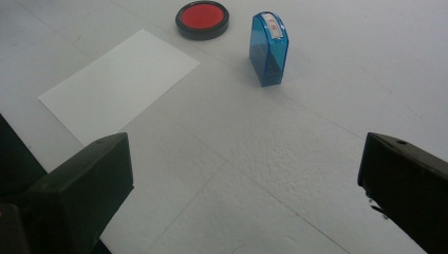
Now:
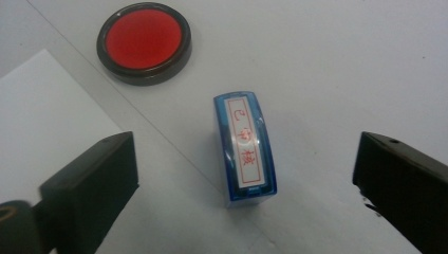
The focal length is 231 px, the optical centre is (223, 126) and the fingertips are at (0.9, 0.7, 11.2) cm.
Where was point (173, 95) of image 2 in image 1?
[222, 44]
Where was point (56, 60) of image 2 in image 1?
[150, 33]
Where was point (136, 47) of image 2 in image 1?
[198, 19]
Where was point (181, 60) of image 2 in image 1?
[224, 26]
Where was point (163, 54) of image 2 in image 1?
[214, 22]
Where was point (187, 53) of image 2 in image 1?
[227, 22]
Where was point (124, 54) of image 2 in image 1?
[191, 22]
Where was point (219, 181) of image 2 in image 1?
[255, 76]
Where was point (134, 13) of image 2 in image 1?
[196, 5]
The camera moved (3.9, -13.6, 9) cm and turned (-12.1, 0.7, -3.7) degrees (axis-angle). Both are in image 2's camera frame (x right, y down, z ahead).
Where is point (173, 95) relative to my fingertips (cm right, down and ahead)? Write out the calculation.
In image 1: (222, 44)
Lens distortion: small
Corrected for the turn = (222, 44) rotated by (12.1, -0.7, 3.7) degrees = (226, -16)
Disparity in y = -16 − 95 = -111 px
Pixels from centre = -16 − 126 = -142 px
Depth = (focal length × move down − pixels from centre × move ahead) / disparity = (231 × (-13.6) − (-142) × 9) / (-111) = (-3141.6 − (-1278)) / (-111) = -1863.6 / (-111) = 16.8 cm
Right of the camera = (x − centre x) × depth / focal length = (173 − 223) × 16.8 / 231 = -3.6 cm
Down from the camera = (y − centre y) × depth / focal length = (95 − 126) × 16.8 / 231 = -2.3 cm
From the fingertips = (right, down, depth) − fingertips = (-3.6, -2.3, 16.8) − (0.9, 0.7, 11.2) = (-4.5, -3.0, 5.6) cm
Between the fingers? no
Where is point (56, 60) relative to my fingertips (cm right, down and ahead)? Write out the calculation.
In image 1: (150, 33)
Lens distortion: small
Corrected for the turn = (150, 33) rotated by (12.1, -0.7, 3.7) degrees = (146, -36)
Disparity in y = -36 − 60 = -96 px
Pixels from centre = -36 − 126 = -162 px
Depth = (focal length × move down − pixels from centre × move ahead) / disparity = (231 × (-13.6) − (-162) × 9) / (-96) = (-3141.6 − (-1458)) / (-96) = -1683.6 / (-96) = 17.5 cm
Right of the camera = (x − centre x) × depth / focal length = (56 − 223) × 17.5 / 231 = -12.7 cm
Down from the camera = (y − centre y) × depth / focal length = (60 − 126) × 17.5 / 231 = -5.0 cm
From the fingertips = (right, down, depth) − fingertips = (-12.7, -5.0, 17.5) − (0.9, 0.7, 11.2) = (-13.6, -5.7, 6.3) cm
Between the fingers? no
